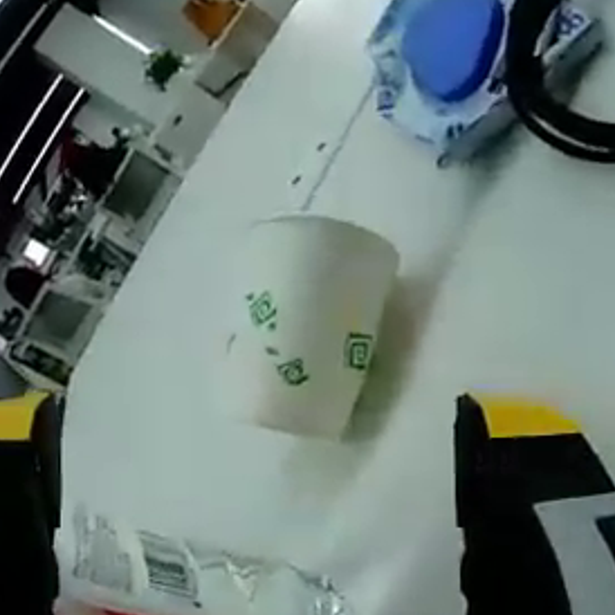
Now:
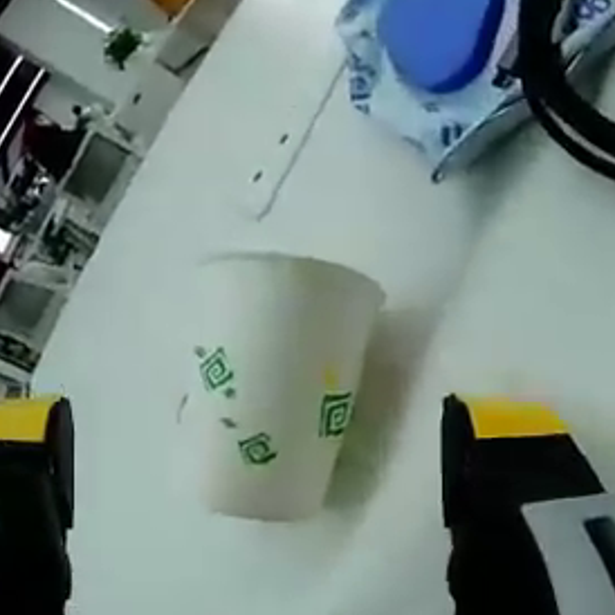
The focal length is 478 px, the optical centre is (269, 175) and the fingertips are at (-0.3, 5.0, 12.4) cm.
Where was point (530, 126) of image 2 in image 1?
[517, 127]
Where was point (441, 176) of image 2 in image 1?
[444, 162]
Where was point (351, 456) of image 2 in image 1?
[370, 400]
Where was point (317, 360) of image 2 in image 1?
[344, 304]
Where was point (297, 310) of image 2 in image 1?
[328, 261]
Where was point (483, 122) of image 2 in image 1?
[479, 118]
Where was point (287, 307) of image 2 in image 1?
[320, 259]
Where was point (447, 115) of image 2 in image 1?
[453, 117]
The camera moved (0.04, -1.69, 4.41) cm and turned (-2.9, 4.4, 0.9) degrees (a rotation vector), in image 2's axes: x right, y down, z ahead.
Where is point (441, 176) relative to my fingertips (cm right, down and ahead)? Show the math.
In image 1: (444, 162)
Lens distortion: too large to triangulate
Estimated depth ≈ 16.7 cm
Right of the camera ≈ 6.3 cm
Down from the camera ≈ 0.0 cm
From the fingertips = (right, down, depth) − fingertips = (6.3, 0.0, 16.7) − (-0.3, 5.0, 12.4) = (6.6, -5.0, 4.3) cm
Between the fingers? no
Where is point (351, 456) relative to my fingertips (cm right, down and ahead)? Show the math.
In image 1: (370, 400)
Lens distortion: too large to triangulate
Estimated depth ≈ 15.4 cm
Right of the camera ≈ 3.1 cm
Down from the camera ≈ 10.5 cm
From the fingertips = (right, down, depth) − fingertips = (3.1, 10.5, 15.4) − (-0.3, 5.0, 12.4) = (3.4, 5.5, 3.0) cm
Between the fingers? no
